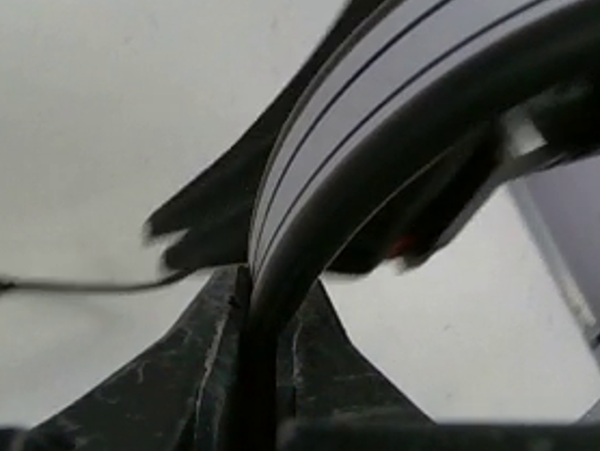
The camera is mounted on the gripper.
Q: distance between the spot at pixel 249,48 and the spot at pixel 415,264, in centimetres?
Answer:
about 36.5 centimetres
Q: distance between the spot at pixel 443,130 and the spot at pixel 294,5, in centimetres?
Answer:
about 62.2 centimetres
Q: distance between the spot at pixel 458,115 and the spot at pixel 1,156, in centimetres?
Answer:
about 46.1 centimetres
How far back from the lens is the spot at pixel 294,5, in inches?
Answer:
about 27.4 inches
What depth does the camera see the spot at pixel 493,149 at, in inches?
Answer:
about 10.7 inches
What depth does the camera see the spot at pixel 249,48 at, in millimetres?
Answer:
about 653 millimetres
